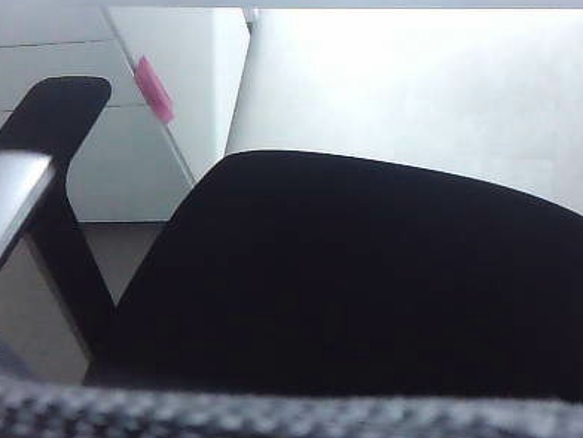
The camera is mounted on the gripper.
Does the spot at pixel (574, 61) fall at a range of less than 70cm from the camera?
Options: No | Yes
No
Does the spot at pixel (552, 94) fall at a range of less than 200cm from the camera?
Options: No | Yes
Yes
Does the spot at pixel (429, 315) fall at a range of less than 38cm from the camera?
Options: No | Yes
No
Does the spot at pixel (451, 356) fall at a range of less than 43cm from the camera?
Options: Yes | No
No
Does the spot at pixel (326, 322) fall at a range of less than 200cm from the camera?
Options: No | Yes
Yes
